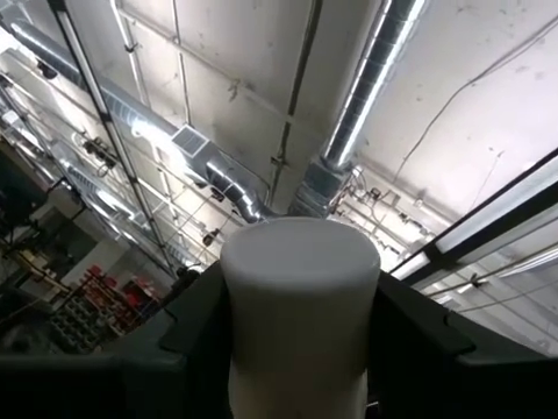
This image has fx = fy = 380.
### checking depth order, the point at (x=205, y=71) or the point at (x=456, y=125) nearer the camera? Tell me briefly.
The point at (x=456, y=125), it seems.

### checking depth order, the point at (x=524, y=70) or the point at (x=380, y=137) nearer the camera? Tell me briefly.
The point at (x=524, y=70), it seems.

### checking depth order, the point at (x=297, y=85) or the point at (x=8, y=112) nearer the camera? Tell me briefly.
The point at (x=297, y=85), it seems.

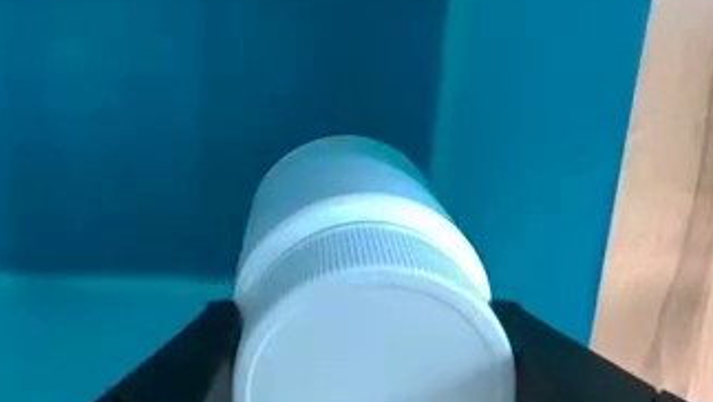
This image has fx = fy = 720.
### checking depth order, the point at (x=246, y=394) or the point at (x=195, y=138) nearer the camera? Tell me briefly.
The point at (x=246, y=394), it seems.

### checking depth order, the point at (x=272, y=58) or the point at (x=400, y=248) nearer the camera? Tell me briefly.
The point at (x=400, y=248), it seems.

